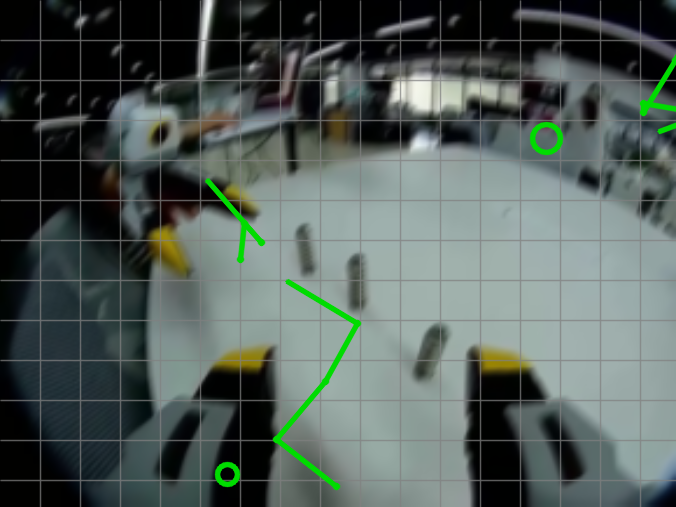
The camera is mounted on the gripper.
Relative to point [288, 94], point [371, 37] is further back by 3.489 meters.
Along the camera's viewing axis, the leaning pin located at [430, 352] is 0.149 meters out.
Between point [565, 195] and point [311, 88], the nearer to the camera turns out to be point [565, 195].
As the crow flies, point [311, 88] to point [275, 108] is 5.509 meters.
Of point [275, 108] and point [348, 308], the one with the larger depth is point [275, 108].
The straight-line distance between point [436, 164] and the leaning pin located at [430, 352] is 0.663 meters.
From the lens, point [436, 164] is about 0.673 meters away.
